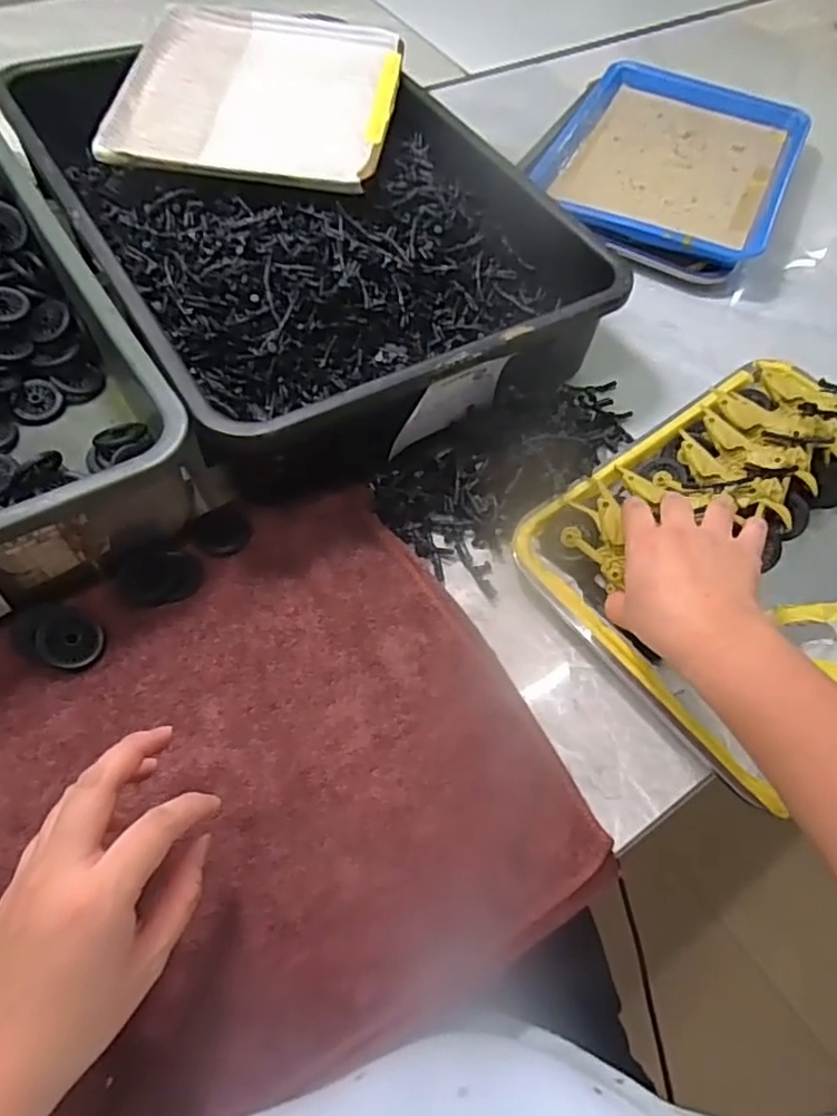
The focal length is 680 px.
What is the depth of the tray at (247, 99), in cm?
64.2
